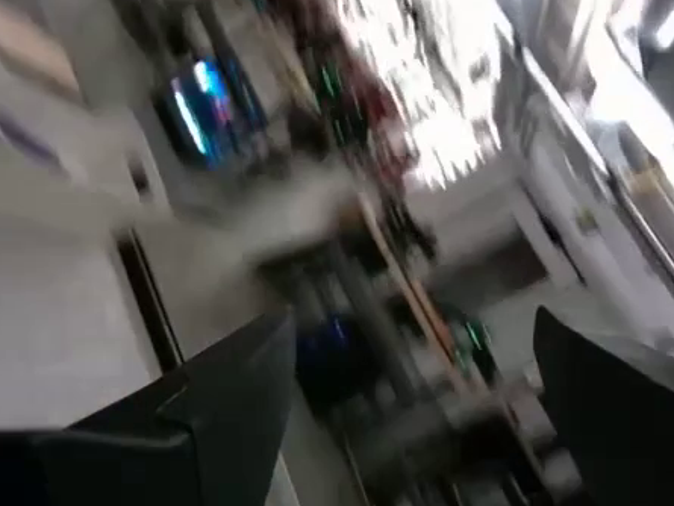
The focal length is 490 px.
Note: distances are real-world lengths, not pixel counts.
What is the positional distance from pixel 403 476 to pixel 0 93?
308.8cm

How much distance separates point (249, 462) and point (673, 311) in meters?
3.882

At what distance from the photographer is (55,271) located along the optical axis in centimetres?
46.4

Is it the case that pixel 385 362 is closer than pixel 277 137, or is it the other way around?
pixel 385 362

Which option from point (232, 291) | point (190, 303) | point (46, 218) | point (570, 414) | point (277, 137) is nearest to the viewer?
point (570, 414)

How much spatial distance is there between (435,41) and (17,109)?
3.762 m

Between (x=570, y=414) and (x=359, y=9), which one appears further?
(x=359, y=9)

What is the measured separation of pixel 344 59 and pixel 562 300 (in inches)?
99.05

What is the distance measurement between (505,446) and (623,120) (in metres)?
2.164

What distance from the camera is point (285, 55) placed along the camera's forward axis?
12.311 feet

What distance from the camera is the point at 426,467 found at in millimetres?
3055

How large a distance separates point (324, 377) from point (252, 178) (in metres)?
1.589

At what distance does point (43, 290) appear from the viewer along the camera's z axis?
0.440 metres

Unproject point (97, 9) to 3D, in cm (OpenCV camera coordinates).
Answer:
(-158.3, -161.3, 330.3)

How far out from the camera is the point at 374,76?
383.0cm

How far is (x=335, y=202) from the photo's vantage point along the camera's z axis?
3708 mm

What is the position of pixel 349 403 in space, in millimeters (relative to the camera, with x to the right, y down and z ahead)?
(81, 959, 3151)

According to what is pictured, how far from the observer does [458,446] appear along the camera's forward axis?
10.087ft

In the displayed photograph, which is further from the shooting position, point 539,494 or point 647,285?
point 647,285

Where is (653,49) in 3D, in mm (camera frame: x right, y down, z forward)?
(1722, -1108, 2561)

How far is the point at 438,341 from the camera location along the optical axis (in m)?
2.619

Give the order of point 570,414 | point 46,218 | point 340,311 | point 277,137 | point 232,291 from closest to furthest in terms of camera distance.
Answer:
point 570,414 < point 46,218 < point 232,291 < point 340,311 < point 277,137

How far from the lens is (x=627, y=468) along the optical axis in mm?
73
